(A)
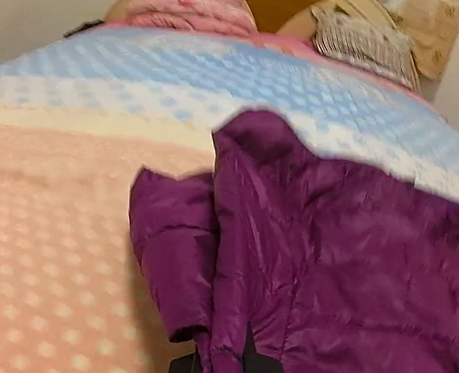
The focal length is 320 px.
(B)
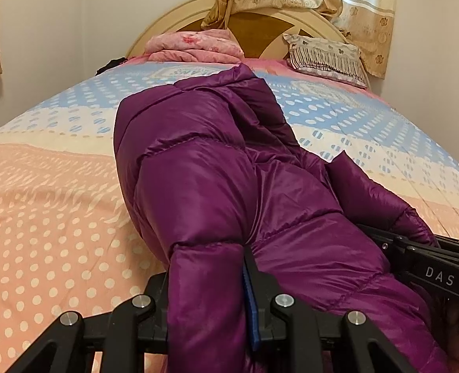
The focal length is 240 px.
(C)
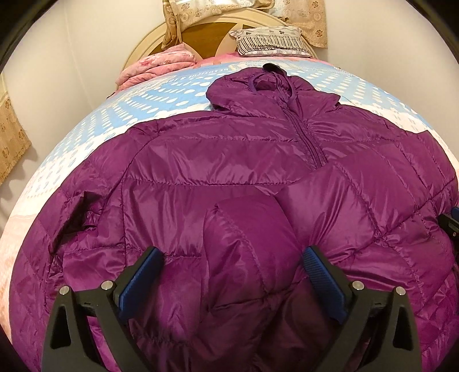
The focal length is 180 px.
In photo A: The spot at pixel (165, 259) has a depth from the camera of 129 millimeters.
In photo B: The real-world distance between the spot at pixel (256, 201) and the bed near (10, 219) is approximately 293 millimeters.
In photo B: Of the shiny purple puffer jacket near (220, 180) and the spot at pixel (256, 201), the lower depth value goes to the shiny purple puffer jacket near (220, 180).
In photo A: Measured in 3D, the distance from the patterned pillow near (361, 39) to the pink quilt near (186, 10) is 873 millimeters.
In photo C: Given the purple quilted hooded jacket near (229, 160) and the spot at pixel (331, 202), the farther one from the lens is the purple quilted hooded jacket near (229, 160).
